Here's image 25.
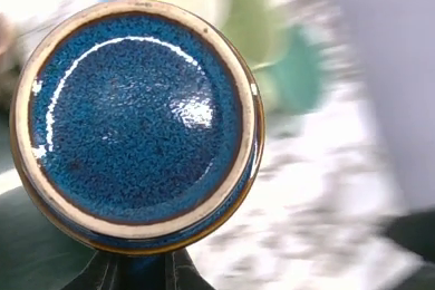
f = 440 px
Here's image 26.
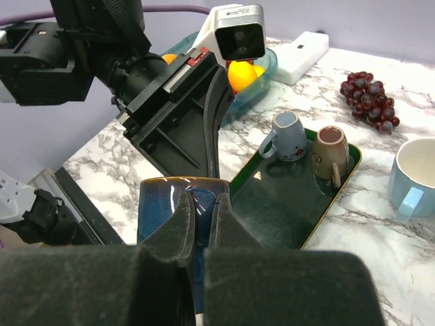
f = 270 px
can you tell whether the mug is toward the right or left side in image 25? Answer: left
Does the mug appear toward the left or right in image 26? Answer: right
